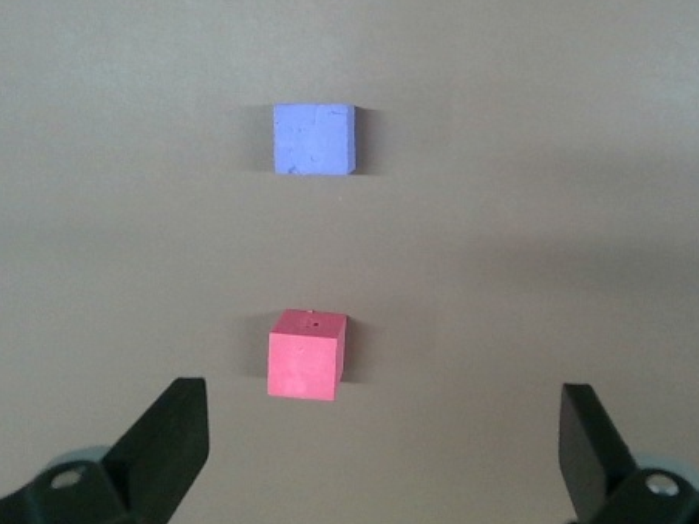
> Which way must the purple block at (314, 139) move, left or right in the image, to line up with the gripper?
right
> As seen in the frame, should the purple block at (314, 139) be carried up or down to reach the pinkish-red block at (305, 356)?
down
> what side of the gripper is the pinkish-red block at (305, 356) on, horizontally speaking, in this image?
left
